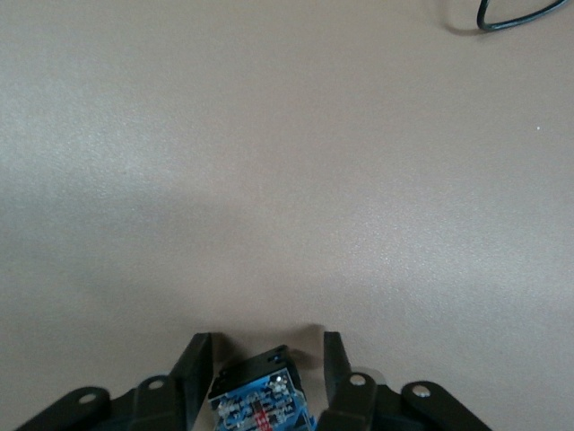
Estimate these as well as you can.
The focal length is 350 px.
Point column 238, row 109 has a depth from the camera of 16 cm.
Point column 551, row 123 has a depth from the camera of 17 cm.
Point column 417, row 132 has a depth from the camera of 17 cm.
